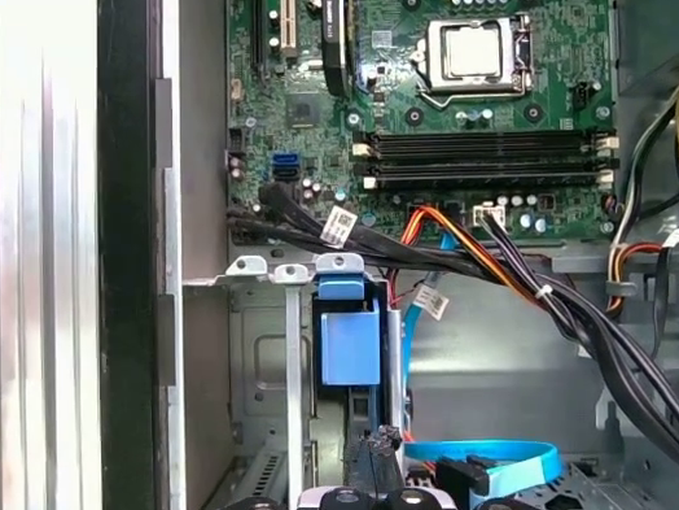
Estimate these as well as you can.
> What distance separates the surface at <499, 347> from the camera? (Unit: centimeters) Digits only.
33.9
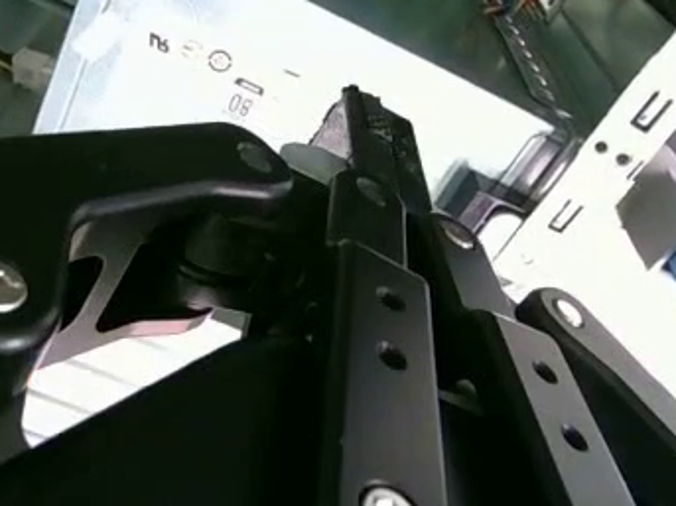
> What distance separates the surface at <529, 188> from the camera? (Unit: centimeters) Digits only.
23.1
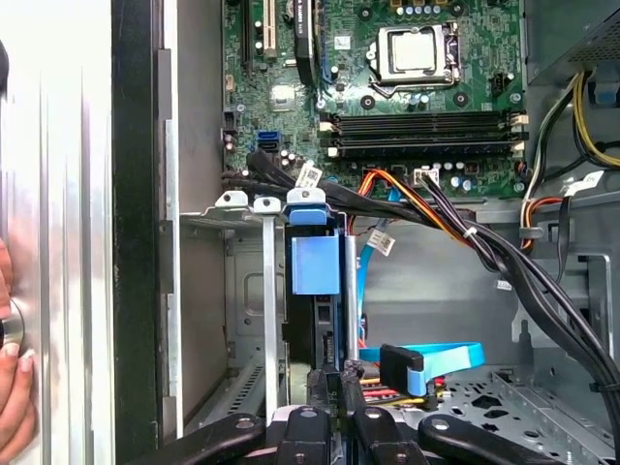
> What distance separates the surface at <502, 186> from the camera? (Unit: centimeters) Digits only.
30.7
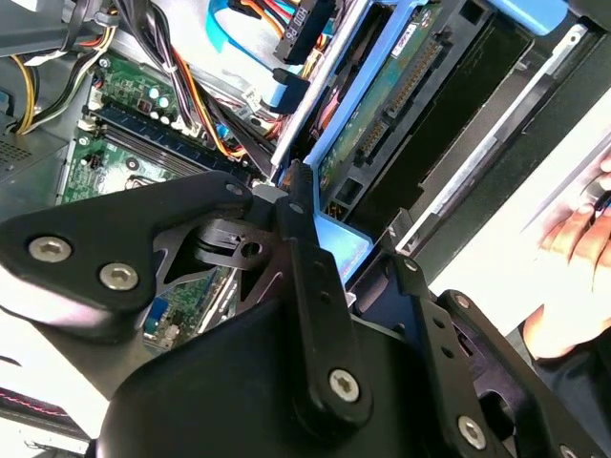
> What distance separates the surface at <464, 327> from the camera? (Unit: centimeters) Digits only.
11.1
